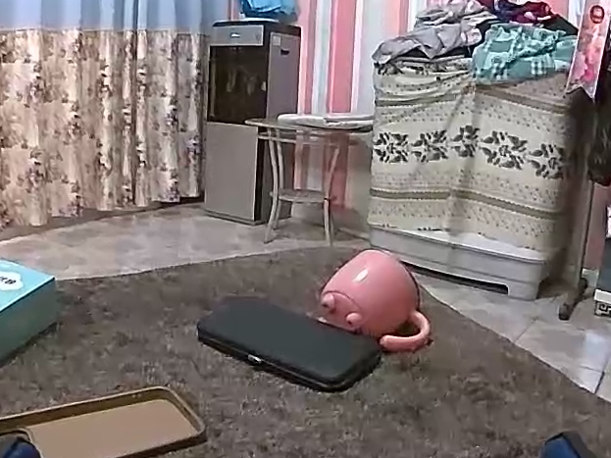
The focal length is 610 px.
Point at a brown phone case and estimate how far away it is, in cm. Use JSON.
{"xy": [94, 431], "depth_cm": 39.4}
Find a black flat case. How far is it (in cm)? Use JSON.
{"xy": [288, 345], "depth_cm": 50.6}
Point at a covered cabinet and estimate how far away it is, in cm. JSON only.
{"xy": [470, 174], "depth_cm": 215.9}
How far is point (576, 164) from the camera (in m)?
2.062
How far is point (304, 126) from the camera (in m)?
2.708
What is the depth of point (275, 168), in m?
2.934
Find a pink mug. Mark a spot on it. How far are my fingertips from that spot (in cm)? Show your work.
Where the fingertips would meet: at (285, 431), depth ≈ 13.1 cm
Pink mug: at (374, 303), depth ≈ 52.6 cm
Forward = object depth - fingertip depth = 52.6 - 13.1 = 39.5 cm
Right of the fingertips ≈ 7.7 cm
Down from the fingertips ≈ -0.8 cm
Distance = √(forward² + right² + down²) = √(39.5² + 7.7² + (-0.8)²) = 40.3 cm
